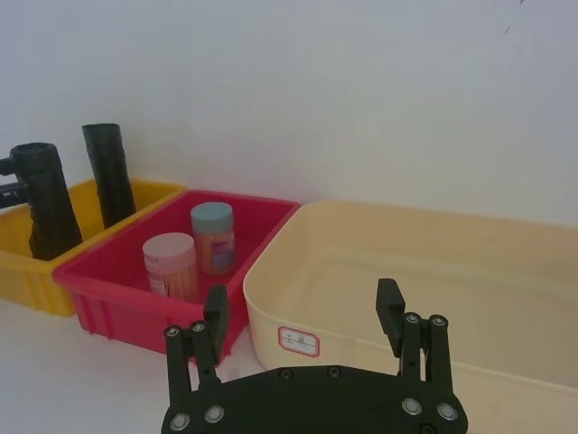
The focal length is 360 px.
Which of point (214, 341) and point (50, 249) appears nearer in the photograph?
point (214, 341)

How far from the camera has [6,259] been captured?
353mm

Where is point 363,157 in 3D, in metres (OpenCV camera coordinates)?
(0.091, -0.075, 0.446)

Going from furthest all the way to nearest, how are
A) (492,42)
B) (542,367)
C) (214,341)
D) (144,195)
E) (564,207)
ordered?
1. (144,195)
2. (564,207)
3. (492,42)
4. (542,367)
5. (214,341)

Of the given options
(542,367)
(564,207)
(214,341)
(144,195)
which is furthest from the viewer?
(144,195)

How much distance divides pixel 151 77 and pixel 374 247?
38.7 cm

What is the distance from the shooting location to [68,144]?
59.5 cm

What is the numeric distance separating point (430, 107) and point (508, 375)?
0.945 feet

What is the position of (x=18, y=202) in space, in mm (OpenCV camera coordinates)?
(-297, -16, 384)

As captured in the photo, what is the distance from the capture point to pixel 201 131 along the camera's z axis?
50.4 cm

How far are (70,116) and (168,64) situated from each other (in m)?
0.214

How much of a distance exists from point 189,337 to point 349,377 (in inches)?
2.70

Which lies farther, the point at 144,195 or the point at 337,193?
the point at 144,195

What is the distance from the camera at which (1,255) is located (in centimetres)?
35.9

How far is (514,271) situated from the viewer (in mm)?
420

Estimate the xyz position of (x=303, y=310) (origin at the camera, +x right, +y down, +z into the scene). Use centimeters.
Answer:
(1.4, 10.2, 38.9)

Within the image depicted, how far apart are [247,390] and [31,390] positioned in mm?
294

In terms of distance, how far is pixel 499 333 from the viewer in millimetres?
354

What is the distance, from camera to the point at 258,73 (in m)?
0.444

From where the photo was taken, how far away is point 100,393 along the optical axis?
29.5 cm

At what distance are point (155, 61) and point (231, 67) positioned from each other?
11.5 centimetres

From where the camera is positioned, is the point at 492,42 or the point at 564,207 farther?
the point at 564,207

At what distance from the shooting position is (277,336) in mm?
267
